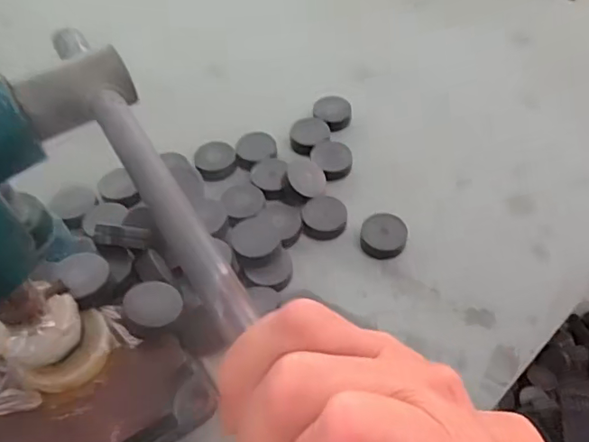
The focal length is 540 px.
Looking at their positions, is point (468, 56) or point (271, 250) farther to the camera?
point (468, 56)

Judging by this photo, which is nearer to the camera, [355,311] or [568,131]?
[355,311]

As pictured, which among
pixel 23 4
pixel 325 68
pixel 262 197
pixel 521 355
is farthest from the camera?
pixel 23 4

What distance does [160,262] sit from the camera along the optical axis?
1.137ft

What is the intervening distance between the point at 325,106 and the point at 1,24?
0.356 meters

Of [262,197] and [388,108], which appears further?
[388,108]

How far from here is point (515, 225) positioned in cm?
38.5

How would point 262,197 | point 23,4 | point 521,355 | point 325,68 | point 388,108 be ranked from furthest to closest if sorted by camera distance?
point 23,4 → point 325,68 → point 388,108 → point 262,197 → point 521,355

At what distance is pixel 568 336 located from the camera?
0.639 metres

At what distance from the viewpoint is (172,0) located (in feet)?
2.107

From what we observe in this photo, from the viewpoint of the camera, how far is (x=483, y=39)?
1.747 ft

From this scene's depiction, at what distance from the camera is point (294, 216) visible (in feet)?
1.293

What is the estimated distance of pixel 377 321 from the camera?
1.146 ft

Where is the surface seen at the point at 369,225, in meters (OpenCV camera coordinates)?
(0.054, 0.004, 0.387)

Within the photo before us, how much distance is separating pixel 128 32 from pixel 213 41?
0.095 metres

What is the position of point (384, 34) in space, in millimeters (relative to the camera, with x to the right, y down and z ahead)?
(92, -190, 550)

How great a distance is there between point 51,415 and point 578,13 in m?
0.598

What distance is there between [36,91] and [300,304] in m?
0.145

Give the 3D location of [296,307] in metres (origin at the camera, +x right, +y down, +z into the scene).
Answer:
(0.001, 0.024, 0.149)

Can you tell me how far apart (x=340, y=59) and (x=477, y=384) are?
1.119ft

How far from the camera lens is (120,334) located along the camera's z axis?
31.0 centimetres

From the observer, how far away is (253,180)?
16.58 inches

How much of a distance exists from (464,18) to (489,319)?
351 millimetres
